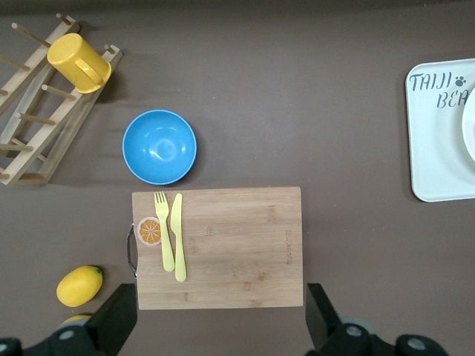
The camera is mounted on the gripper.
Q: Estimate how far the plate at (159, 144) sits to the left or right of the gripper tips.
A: 145mm left
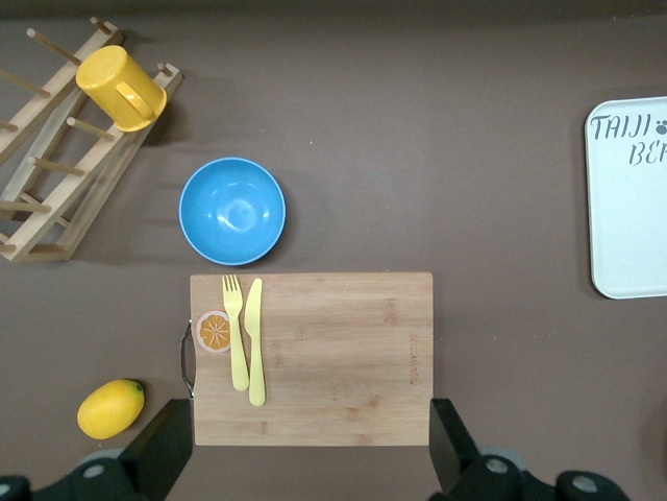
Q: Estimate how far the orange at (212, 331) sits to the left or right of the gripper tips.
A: 160mm left
